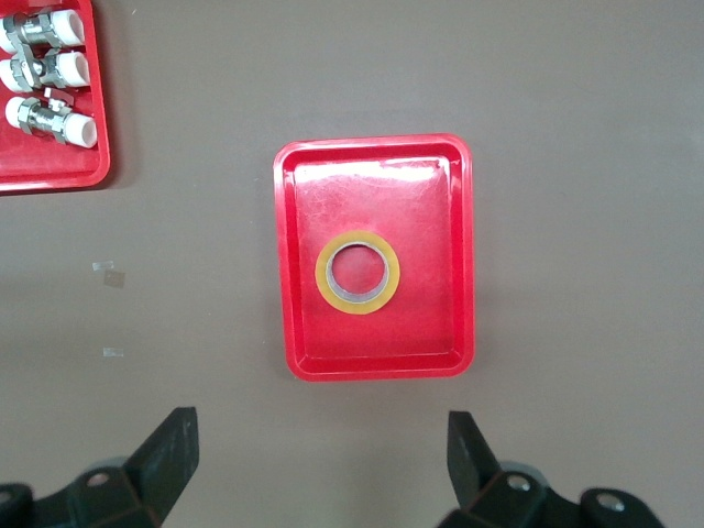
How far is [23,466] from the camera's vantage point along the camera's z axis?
66.1 cm

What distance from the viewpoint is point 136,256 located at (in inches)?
24.27

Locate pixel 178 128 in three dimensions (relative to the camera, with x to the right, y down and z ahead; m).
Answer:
(-0.246, -0.192, 0.592)

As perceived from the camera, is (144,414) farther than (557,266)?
Yes

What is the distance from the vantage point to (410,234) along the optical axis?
602 millimetres

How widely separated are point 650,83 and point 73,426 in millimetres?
973

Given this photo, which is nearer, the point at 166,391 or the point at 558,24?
the point at 558,24

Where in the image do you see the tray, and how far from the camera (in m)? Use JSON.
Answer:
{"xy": [440, 329], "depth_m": 0.617}

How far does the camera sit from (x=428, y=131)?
22.97 inches

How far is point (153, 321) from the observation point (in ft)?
2.061

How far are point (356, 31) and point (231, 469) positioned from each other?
0.664m

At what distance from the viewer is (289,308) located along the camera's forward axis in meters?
0.590

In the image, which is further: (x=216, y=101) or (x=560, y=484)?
(x=560, y=484)

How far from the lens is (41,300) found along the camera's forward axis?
0.628 m

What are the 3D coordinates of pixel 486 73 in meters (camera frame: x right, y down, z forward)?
(0.178, -0.260, 0.572)

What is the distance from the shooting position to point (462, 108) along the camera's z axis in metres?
0.578

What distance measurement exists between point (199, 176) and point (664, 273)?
0.674 meters

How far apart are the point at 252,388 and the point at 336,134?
390 millimetres
